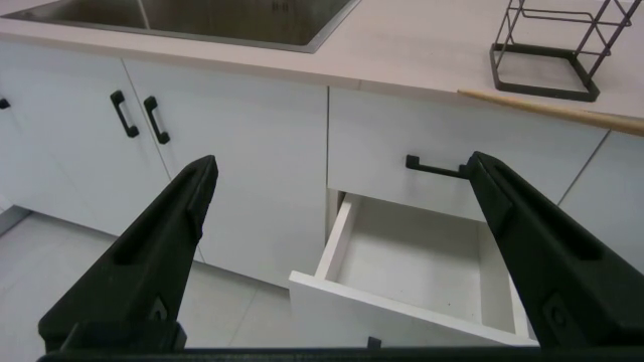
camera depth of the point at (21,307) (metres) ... 0.98
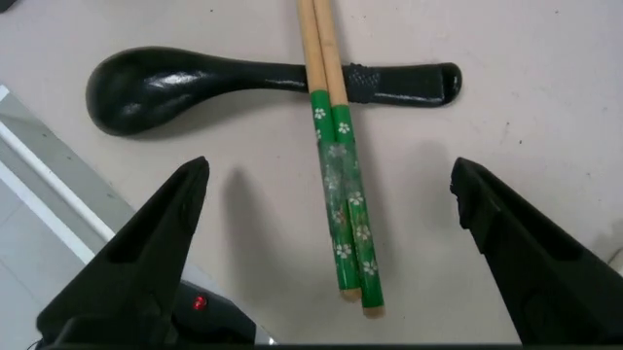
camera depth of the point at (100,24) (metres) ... 0.15
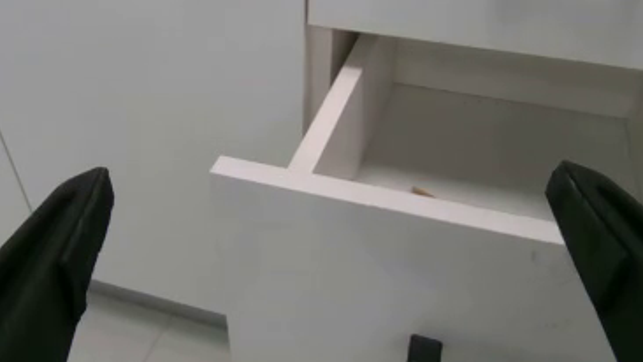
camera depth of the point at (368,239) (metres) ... 0.33
